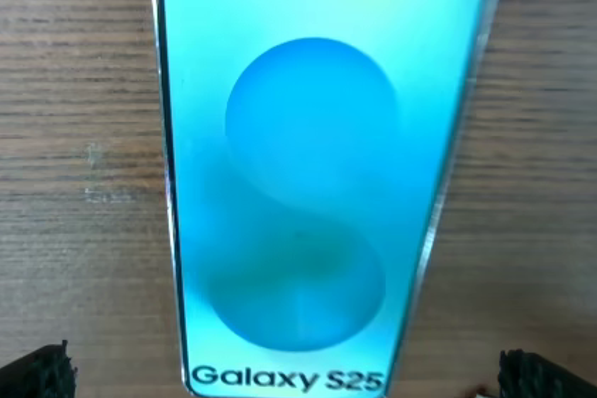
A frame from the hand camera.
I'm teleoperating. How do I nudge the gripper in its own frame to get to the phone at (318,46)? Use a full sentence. Reaching the phone means the fingers travel 0.6 centimeters to the right, 6.0 centimeters up and 3.5 centimeters forward.
